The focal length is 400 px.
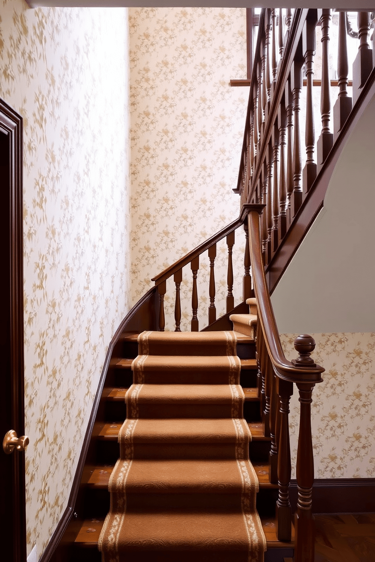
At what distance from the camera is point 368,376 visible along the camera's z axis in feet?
13.0

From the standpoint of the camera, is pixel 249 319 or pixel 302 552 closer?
pixel 302 552

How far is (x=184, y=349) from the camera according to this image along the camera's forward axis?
3.02 meters

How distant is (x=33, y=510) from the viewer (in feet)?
5.00

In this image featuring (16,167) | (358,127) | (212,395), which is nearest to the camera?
(16,167)

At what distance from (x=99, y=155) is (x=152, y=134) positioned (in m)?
2.10

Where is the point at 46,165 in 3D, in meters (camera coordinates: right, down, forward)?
(-0.59, -0.49, 1.69)

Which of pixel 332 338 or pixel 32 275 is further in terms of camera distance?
pixel 332 338

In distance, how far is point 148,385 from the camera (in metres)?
2.78

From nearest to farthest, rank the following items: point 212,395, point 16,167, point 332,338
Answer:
point 16,167
point 212,395
point 332,338

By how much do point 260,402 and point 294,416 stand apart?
153cm

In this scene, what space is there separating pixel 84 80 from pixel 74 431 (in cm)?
199

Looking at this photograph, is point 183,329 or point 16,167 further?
point 183,329

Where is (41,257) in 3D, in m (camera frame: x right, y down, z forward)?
(-0.59, -0.10, 1.63)

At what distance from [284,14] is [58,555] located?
137 inches

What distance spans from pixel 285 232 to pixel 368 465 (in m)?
2.75

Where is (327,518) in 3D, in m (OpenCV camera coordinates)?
(1.23, 2.09, 3.53)

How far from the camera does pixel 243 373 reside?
2.79 metres

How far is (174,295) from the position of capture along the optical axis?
4645 millimetres

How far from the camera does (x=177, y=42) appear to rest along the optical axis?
15.7 feet

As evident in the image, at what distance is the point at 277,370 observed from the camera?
184 cm

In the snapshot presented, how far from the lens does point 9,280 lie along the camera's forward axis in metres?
1.31

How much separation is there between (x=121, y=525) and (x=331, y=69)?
17.6ft
